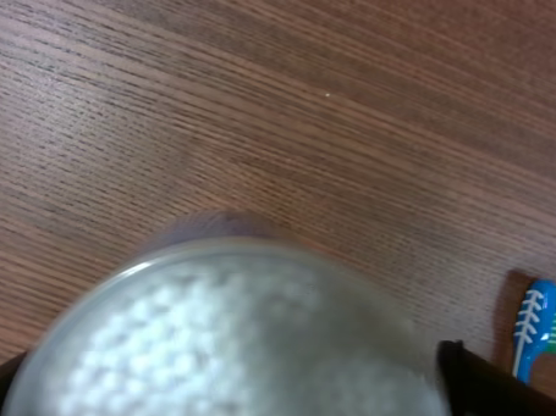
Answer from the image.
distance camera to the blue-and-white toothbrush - 16.0 cm
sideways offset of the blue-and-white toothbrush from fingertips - right: 12.1 cm
